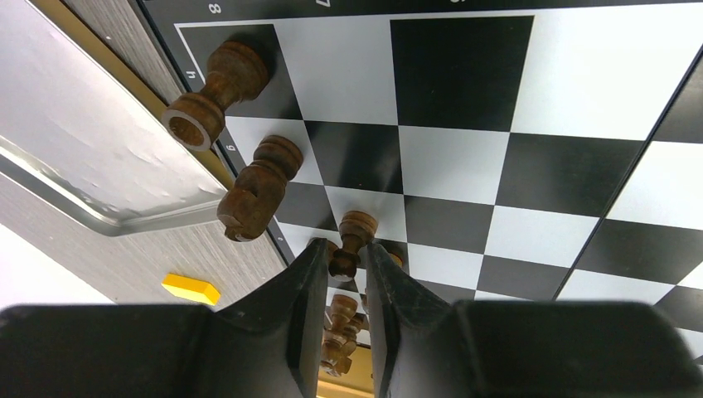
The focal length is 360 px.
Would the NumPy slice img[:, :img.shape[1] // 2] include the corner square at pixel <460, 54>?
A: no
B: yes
A
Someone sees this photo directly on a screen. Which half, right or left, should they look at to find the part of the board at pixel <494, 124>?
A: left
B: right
B
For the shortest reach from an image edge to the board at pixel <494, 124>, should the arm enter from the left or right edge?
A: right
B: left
A
